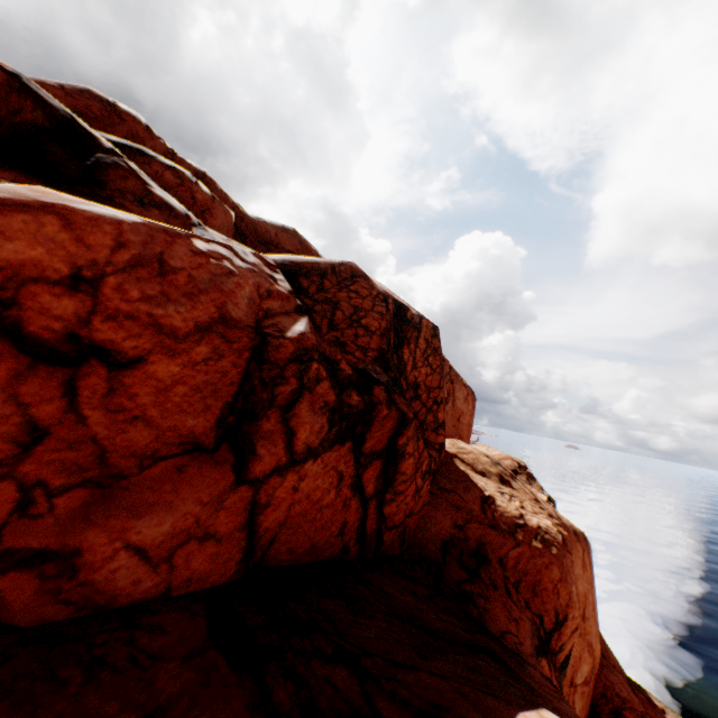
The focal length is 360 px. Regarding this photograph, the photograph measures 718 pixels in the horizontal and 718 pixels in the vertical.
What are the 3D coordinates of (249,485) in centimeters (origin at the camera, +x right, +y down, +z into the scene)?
(-195, 225, 640)

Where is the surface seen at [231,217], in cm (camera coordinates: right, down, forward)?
(-702, -782, 1978)

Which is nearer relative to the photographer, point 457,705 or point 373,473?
point 457,705

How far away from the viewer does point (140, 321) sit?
5609 mm

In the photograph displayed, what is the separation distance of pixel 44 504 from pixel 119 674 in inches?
92.0

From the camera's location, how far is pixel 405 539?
10703 mm

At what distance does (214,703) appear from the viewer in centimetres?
411

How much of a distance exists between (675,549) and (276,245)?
300 ft

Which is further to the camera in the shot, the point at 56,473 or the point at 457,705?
the point at 56,473

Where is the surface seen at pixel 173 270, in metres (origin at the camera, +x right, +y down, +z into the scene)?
(-3.10, -1.47, 5.99)

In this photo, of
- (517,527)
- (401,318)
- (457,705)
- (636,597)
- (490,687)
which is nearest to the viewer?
(457,705)

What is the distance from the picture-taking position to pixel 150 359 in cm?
578

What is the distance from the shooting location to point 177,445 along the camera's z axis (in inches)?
241

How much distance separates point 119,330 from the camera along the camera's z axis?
5.42 meters

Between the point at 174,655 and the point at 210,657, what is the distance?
444 millimetres

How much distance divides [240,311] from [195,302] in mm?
1025

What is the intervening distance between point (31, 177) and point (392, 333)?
36.8 feet

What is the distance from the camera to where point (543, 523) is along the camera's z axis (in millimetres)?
13789

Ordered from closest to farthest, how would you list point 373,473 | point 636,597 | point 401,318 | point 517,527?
1. point 373,473
2. point 401,318
3. point 517,527
4. point 636,597

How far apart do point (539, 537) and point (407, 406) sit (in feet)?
26.8

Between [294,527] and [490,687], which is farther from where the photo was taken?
[294,527]

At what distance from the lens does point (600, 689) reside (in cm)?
1941

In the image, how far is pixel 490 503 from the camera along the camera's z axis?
13.4 metres
